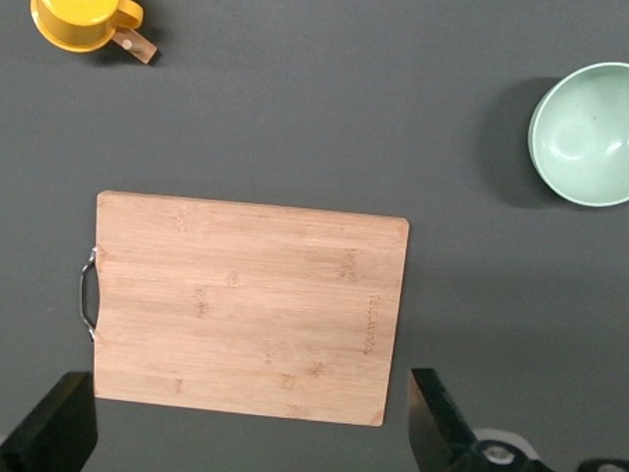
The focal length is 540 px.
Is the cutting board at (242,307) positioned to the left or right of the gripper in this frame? Left, judging by the image.
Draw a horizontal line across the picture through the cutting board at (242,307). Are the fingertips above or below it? The fingertips appear below the cutting board at (242,307) in the picture.
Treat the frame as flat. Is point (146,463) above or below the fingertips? In the frame, point (146,463) is below the fingertips.
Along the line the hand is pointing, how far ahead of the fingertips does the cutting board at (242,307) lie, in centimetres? About 41.5cm along the axis.
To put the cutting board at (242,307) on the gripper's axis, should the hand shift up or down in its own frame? You'd move down.
